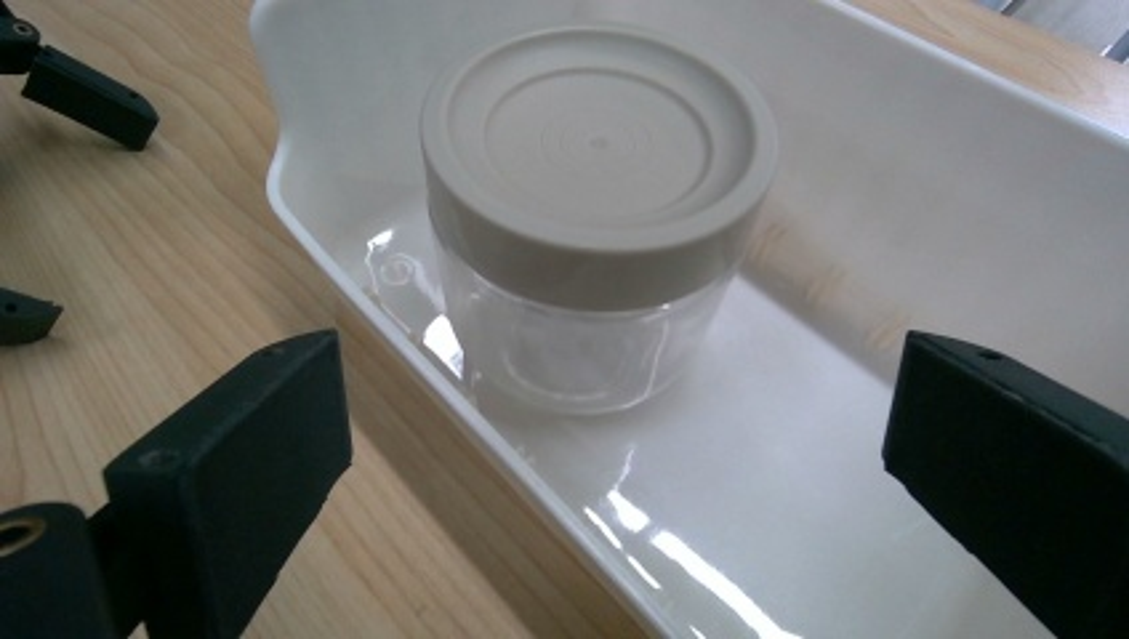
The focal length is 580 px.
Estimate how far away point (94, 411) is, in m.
0.180
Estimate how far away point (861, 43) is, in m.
0.162
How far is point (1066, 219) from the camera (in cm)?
14.5
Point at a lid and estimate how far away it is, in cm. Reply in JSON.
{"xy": [597, 131], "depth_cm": 13.6}
